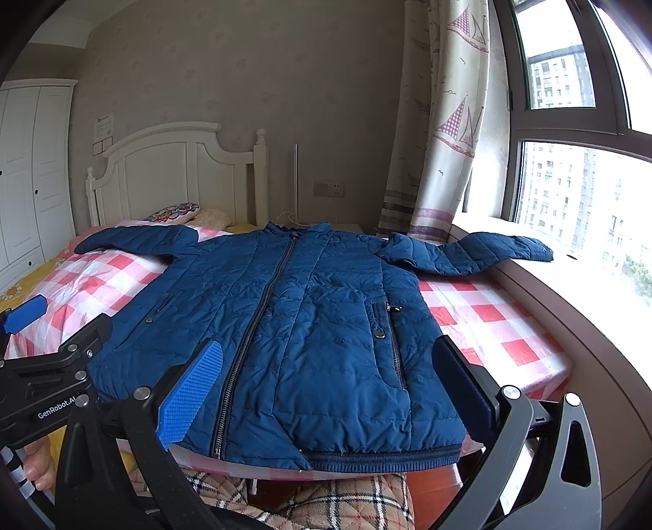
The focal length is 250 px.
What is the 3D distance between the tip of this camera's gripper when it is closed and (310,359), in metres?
0.143

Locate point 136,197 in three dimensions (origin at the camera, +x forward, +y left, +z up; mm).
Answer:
(1306, 1318, 500)

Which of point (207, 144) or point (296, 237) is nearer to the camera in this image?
point (296, 237)

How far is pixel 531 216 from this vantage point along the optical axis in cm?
78.6

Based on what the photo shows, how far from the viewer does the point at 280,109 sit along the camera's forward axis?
1.195 meters

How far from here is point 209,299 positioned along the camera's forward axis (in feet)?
1.236

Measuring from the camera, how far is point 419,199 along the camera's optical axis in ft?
2.324

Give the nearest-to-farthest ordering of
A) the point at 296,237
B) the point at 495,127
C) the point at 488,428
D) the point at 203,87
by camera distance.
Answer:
the point at 488,428
the point at 296,237
the point at 495,127
the point at 203,87

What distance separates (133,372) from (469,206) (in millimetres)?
1156

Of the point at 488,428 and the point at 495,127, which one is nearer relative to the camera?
the point at 488,428

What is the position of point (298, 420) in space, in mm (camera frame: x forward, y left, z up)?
(197, 27, -136)

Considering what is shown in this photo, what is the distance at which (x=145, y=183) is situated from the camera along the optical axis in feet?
4.184

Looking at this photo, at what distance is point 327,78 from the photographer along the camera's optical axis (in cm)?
112.2

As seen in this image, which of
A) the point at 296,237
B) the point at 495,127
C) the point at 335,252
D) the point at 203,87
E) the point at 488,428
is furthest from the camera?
the point at 203,87

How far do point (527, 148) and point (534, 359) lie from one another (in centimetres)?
97.0

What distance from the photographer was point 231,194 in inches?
52.97

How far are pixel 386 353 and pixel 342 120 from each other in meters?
1.332

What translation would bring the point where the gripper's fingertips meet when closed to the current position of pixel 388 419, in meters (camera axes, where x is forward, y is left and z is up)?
(0.070, -0.055, -0.103)

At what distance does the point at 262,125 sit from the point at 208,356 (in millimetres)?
1459

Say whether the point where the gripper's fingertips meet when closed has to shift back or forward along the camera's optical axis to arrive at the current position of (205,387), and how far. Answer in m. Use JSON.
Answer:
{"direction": "back", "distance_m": 0.039}

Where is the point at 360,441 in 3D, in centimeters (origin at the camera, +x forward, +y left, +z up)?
(18.5, -2.8, -15.2)

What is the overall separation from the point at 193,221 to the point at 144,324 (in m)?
1.005

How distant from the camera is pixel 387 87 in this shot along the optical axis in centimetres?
113.5

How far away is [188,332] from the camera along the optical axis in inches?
11.44

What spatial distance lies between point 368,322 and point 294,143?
4.096 feet

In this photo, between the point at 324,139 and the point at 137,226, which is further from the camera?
the point at 324,139

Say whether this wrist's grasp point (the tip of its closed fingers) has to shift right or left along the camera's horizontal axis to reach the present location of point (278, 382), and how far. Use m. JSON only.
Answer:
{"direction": "left", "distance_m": 0.050}
